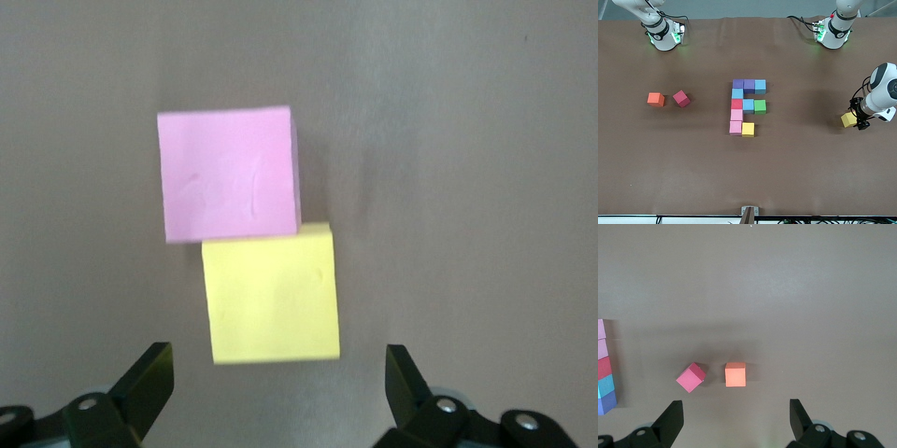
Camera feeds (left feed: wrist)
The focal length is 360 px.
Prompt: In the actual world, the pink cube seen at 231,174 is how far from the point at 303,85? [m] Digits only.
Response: 0.086

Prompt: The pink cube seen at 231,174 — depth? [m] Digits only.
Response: 0.168

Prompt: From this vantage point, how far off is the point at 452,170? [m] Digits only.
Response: 0.219

